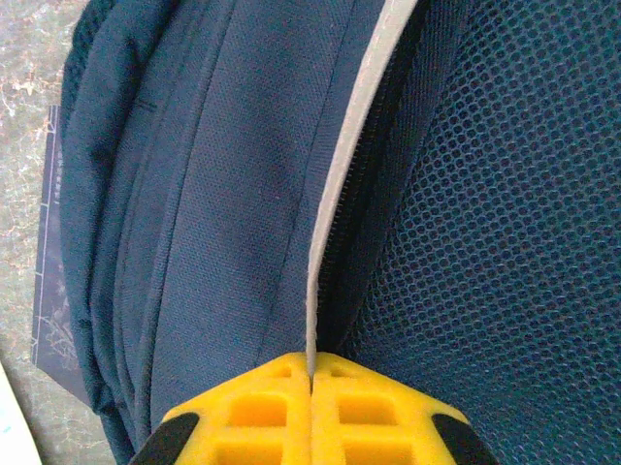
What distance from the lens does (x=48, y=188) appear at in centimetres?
25.2

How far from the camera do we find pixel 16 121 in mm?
272

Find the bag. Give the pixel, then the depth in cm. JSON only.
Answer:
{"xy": [505, 194], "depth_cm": 8.5}

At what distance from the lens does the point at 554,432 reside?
87mm

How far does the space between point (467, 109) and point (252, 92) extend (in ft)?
0.197

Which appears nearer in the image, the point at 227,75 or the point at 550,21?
the point at 550,21

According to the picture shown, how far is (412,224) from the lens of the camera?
94mm

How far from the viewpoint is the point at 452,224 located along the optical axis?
9.0 centimetres

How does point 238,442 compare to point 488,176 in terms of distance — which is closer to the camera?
point 238,442

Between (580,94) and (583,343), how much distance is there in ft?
0.175

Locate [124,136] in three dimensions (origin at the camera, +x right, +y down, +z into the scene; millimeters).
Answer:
(-81, -40, 160)

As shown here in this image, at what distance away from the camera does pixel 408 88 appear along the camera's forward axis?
3.53 inches

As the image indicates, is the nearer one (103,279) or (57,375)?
(103,279)

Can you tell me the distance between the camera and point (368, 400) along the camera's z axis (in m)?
0.071

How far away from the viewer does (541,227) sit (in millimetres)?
84

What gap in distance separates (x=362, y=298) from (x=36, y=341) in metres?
0.278

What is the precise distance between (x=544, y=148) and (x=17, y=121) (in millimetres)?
331

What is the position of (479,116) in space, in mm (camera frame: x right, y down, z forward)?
(37, -25, 85)
